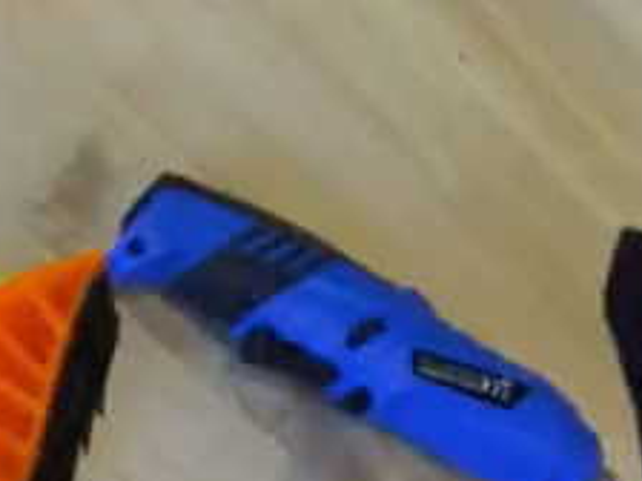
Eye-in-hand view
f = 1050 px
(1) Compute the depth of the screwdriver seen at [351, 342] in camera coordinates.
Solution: Around 35.6 centimeters.
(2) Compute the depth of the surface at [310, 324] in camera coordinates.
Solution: Around 35.5 centimeters.
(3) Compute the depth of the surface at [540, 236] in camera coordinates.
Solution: Around 46.6 centimeters.
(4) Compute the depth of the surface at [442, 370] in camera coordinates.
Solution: Around 36.3 centimeters.
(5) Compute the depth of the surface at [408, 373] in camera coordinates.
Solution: Around 35.9 centimeters.
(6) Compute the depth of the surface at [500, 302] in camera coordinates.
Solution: Around 44.4 centimeters.
